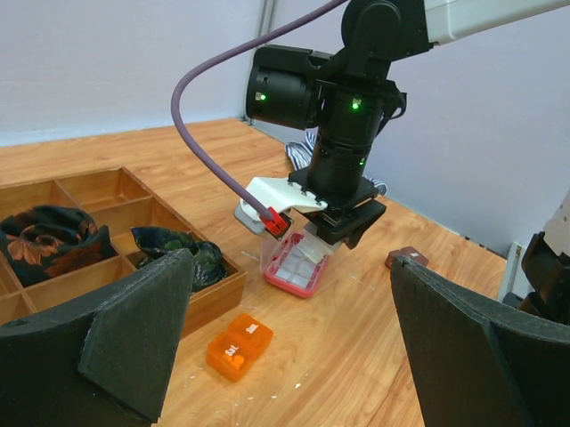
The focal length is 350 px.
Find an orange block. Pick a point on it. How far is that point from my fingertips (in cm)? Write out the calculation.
Where the fingertips would meet: at (288, 259), depth ≈ 14.9 cm
Orange block: at (234, 350), depth ≈ 31.3 cm
Forward = object depth − fingertip depth = 31.3 − 14.9 = 16.4 cm
Right of the fingertips ≈ -5.0 cm
Down from the fingertips ≈ 10.3 cm
Distance = √(forward² + right² + down²) = √(16.4² + (-5.0)² + 10.3²) = 20.0 cm
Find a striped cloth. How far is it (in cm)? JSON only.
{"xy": [299, 151], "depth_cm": 77.7}
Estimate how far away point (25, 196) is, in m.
0.400
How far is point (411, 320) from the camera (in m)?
0.121
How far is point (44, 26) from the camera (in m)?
0.526
